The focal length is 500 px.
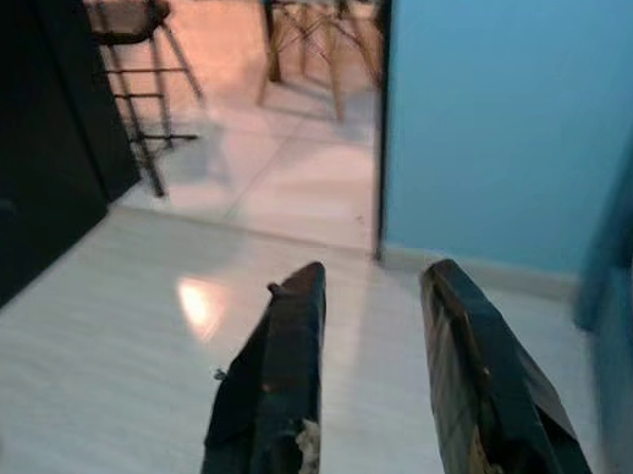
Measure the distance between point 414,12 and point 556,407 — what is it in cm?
85.1

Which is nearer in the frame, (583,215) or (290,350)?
(290,350)

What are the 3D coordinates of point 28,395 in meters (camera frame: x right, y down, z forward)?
(-0.551, 0.303, 0.962)

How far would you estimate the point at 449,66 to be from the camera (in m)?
0.84

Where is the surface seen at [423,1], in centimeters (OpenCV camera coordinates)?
(17.5, -38.5, 79.3)

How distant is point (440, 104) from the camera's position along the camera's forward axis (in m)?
0.88

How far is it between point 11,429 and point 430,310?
105.5 centimetres

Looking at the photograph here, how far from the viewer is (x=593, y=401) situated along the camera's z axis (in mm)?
869

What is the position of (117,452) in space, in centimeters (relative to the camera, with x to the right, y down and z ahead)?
(-34.4, 37.3, 86.9)

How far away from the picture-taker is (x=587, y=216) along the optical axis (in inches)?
35.66

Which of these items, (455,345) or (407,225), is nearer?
(455,345)

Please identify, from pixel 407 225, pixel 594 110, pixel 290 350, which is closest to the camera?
pixel 290 350

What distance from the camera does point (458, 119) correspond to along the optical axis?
0.89 meters

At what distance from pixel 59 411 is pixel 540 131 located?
1.01 meters

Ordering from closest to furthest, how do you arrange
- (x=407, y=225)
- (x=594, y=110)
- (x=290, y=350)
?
(x=290, y=350) < (x=594, y=110) < (x=407, y=225)

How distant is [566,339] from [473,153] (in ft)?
1.37

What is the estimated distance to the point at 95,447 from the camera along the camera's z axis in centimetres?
87.7

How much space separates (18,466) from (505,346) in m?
1.03

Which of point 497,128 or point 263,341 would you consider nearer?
point 263,341

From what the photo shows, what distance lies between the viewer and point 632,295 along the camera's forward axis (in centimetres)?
76.8

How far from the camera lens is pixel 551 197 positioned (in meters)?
0.91

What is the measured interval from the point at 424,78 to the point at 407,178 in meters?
0.21

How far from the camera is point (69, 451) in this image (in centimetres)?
87.7
